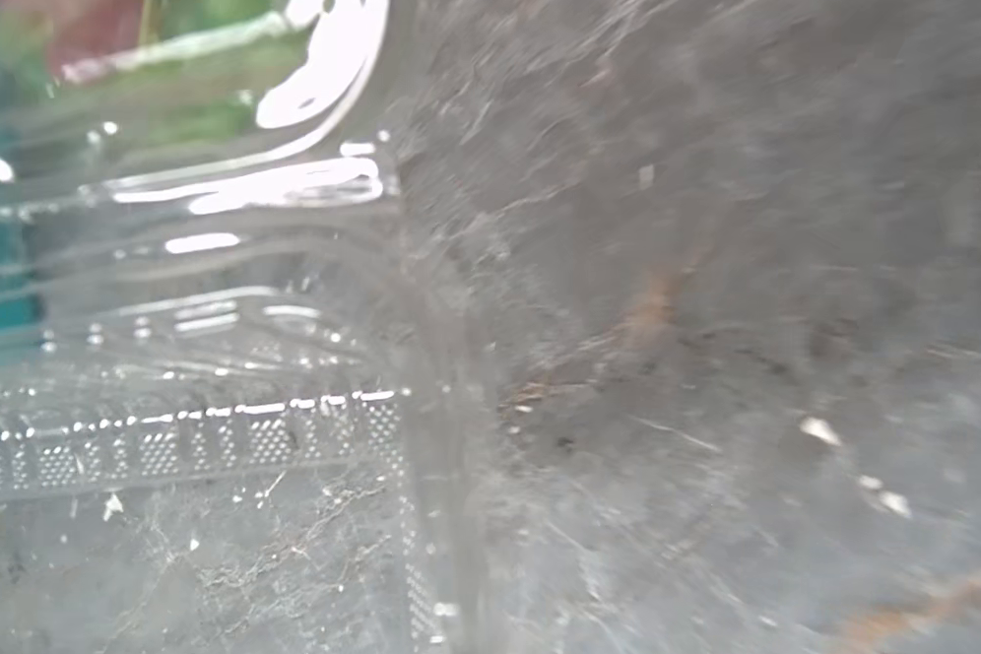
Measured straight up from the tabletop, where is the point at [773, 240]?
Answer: Approximately 0 millimeters.
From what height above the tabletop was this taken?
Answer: Approximately 207 millimeters.
